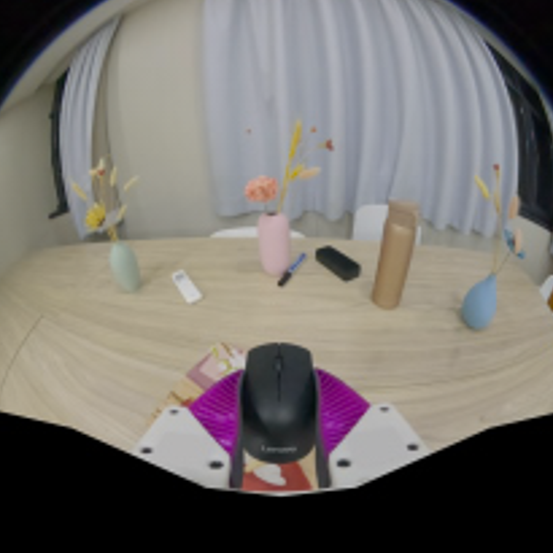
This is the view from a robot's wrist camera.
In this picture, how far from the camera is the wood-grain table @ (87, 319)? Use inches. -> 17.3 inches
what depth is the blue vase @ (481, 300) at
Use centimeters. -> 32.3 centimeters
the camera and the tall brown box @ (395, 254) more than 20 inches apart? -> no
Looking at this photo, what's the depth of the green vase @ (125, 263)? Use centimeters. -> 47.3 centimeters
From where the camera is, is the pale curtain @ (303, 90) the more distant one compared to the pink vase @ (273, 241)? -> yes
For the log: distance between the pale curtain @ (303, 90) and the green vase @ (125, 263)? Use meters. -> 0.931 meters
